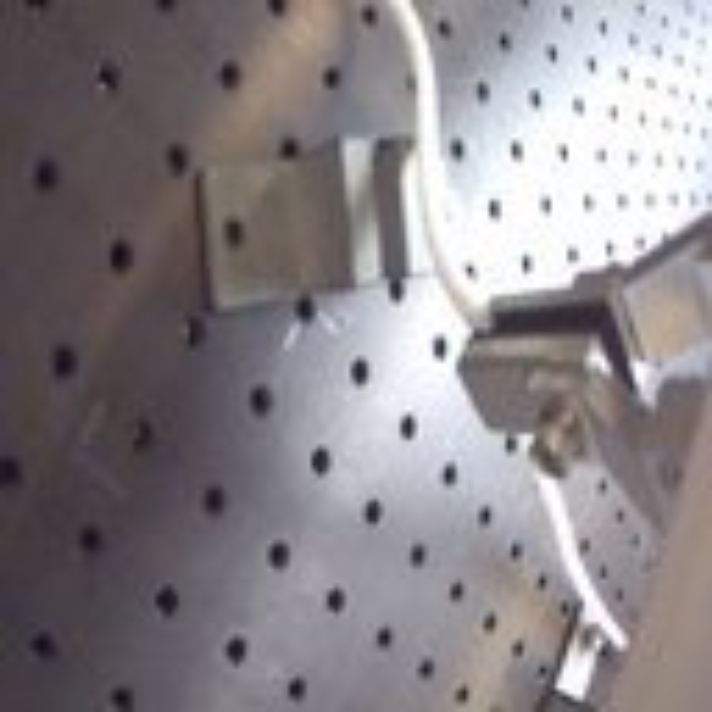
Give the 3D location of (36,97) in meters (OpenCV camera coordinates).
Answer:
(-0.079, -0.048, 0.122)

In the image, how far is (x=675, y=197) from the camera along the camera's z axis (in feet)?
1.052

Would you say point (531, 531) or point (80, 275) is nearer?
point (80, 275)

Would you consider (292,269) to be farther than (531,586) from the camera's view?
No

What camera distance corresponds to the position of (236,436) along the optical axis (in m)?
0.157

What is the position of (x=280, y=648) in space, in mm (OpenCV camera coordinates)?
(-24, 65, 166)

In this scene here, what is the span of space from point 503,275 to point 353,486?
88mm

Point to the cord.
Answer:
[431,152]

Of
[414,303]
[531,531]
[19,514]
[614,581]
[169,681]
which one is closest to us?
[19,514]

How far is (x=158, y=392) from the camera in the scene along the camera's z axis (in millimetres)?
144

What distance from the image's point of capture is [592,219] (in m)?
0.259

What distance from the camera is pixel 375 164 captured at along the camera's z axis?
16.3cm

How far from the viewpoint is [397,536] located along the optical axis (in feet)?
0.630

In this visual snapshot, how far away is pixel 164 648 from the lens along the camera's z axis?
0.145m

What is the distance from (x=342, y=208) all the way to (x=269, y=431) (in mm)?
52

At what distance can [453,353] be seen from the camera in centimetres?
20.4

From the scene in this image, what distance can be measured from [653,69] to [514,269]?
17.4 cm

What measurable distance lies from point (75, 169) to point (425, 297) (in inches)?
4.55

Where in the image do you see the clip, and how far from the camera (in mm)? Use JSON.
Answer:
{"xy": [292, 225], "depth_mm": 162}
